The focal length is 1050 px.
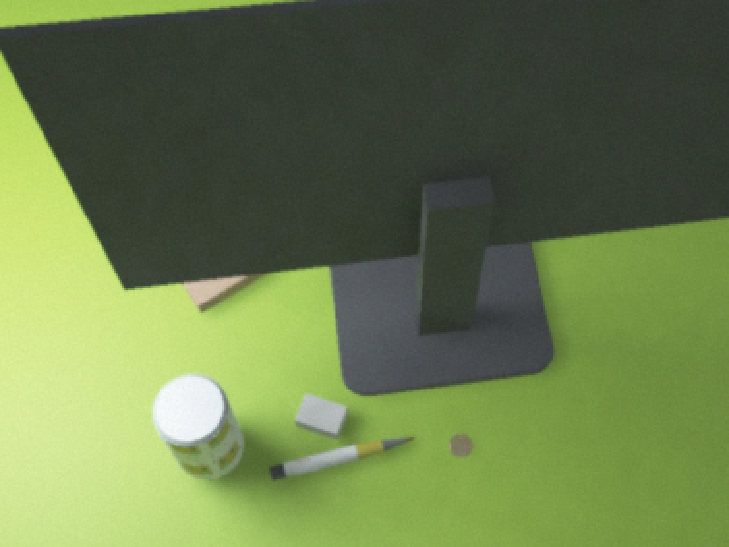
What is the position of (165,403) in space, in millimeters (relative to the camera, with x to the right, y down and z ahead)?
(-174, 113, 947)

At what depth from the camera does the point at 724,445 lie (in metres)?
1.044

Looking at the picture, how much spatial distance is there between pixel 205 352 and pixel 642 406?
44.9cm

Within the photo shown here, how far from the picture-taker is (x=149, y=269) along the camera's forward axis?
0.938 m

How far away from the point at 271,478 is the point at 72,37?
1.702 ft

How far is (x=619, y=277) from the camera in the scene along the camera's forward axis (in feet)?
3.692

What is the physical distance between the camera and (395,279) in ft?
3.668

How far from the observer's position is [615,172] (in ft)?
2.894

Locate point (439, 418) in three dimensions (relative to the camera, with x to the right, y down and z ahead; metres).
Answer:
(0.076, 0.145, 1.062)

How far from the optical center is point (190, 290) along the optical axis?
3.620 feet

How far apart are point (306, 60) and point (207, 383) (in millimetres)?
366

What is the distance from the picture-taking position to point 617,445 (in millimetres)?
1047

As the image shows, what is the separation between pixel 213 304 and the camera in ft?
3.656

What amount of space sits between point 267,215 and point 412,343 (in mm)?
275

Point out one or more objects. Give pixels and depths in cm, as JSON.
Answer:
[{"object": "monitor", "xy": [441, 134], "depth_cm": 79.5}, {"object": "marker", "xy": [333, 457], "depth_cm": 103.4}, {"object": "block", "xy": [321, 416], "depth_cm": 104.6}, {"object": "can", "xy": [198, 426], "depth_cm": 93.7}]
